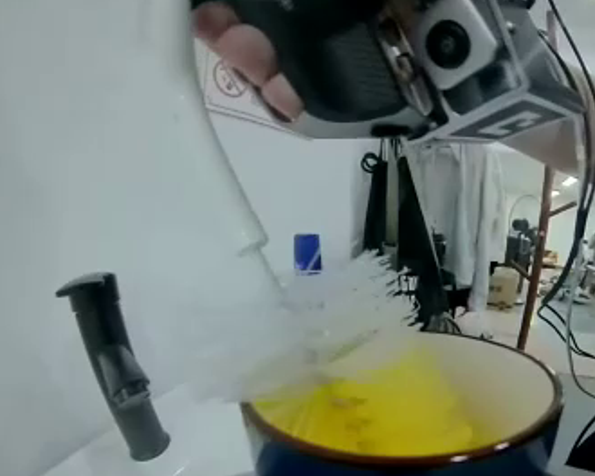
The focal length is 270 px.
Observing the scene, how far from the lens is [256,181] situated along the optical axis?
0.492 meters

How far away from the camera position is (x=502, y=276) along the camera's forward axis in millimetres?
2278

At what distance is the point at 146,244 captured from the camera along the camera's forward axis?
1.156 feet

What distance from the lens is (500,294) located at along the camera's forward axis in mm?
2256

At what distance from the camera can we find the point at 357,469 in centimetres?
3.9

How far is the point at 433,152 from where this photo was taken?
111.4 centimetres

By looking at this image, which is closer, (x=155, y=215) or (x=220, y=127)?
(x=155, y=215)

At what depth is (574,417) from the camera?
67.3 cm

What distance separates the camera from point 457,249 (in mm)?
1051

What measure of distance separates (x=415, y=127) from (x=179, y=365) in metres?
0.391

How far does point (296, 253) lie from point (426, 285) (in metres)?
0.327

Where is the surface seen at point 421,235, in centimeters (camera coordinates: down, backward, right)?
(-1.7, -59.4, 27.7)

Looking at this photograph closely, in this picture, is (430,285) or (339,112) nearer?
(339,112)

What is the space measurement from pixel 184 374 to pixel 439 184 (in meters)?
1.144

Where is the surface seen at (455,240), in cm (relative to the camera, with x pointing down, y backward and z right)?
(-2.1, -106.0, 66.3)

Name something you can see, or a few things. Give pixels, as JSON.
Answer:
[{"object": "yellow-tipped bristle brush", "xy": [321, 318]}]

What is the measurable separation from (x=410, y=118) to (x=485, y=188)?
118.3 centimetres

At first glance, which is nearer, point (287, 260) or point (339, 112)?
point (339, 112)
